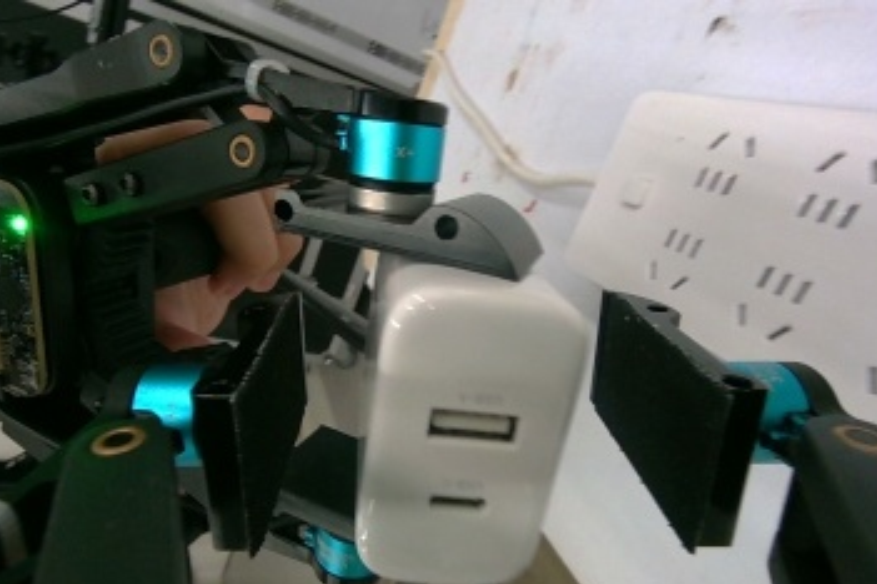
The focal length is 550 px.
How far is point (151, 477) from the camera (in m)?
0.065
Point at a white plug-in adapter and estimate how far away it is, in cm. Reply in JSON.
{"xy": [478, 338], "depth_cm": 5.9}
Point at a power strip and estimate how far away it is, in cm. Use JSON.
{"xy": [753, 220], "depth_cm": 18.5}
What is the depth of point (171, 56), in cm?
7.6
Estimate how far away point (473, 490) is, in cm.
6.5
